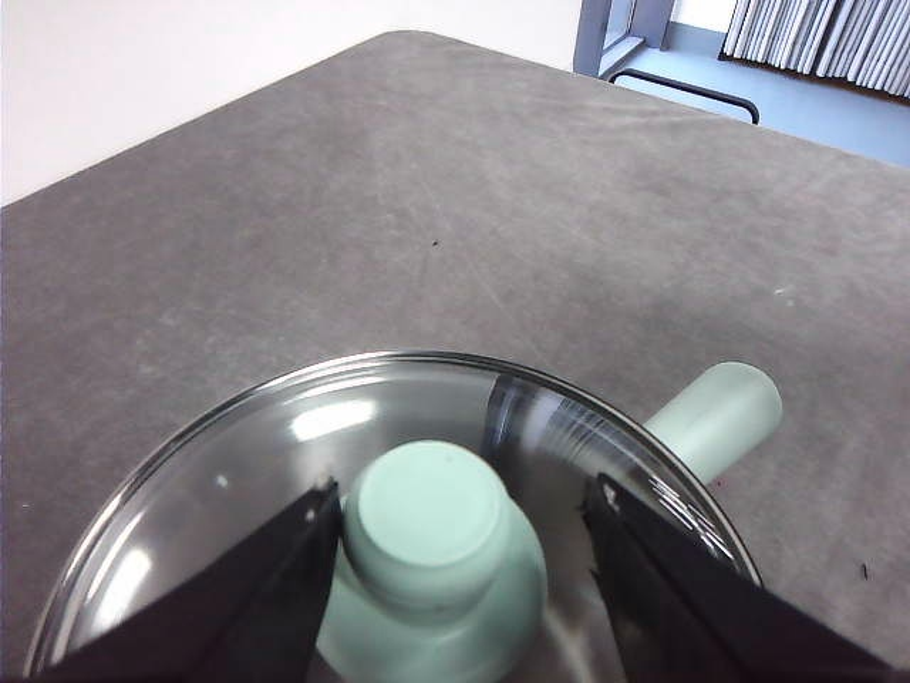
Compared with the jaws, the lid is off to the left.
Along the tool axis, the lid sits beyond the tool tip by 6.2cm.
